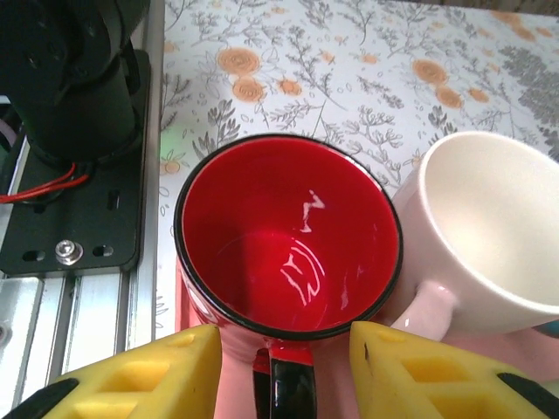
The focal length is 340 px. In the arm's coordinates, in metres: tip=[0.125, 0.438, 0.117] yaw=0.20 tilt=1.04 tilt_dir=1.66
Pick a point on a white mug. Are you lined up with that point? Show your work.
White mug: at (489, 227)
Where the gripper would land if lowered straight down: (275, 353)
Offset right in the picture ≈ 0.103 m
Offset up in the picture ≈ 0.058 m
Picture right, in the arm's axes = (cos(yaw), sin(yaw)) = (cos(0.20), sin(0.20)) = (0.980, 0.199)
Picture up, in the arm's axes = (-sin(yaw), cos(yaw)) = (-0.199, 0.980)
Move = offset right × picture right + offset up × picture up = 0.103 × (0.980, 0.199) + 0.058 × (-0.199, 0.980) = (0.089, 0.077) m
Target = tip + move = (0.125, 0.438) + (0.089, 0.077) = (0.214, 0.515) m
Length of the move = √(0.089² + 0.077²) = 0.118 m
Lined up (within 0.02 m)? 0.118 ≥ 0.02, so no
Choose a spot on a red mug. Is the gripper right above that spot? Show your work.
Red mug: at (288, 236)
Where the gripper would land if lowered straight down: (275, 353)
Offset right in the picture ≈ 0.016 m
Offset up in the picture ≈ 0.075 m
Picture right, in the arm's axes = (cos(yaw), sin(yaw)) = (cos(0.20), sin(0.20)) = (0.980, 0.199)
Picture up, in the arm's axes = (-sin(yaw), cos(yaw)) = (-0.199, 0.980)
Move = offset right × picture right + offset up × picture up = 0.016 × (0.980, 0.199) + 0.075 × (-0.199, 0.980) = (0.001, 0.077) m
Target = tip + move = (0.125, 0.438) + (0.001, 0.077) = (0.126, 0.515) m
Length of the move = √(0.001² + 0.077²) = 0.077 m
Lined up (within 0.02 m)? 0.077 ≥ 0.02, so no
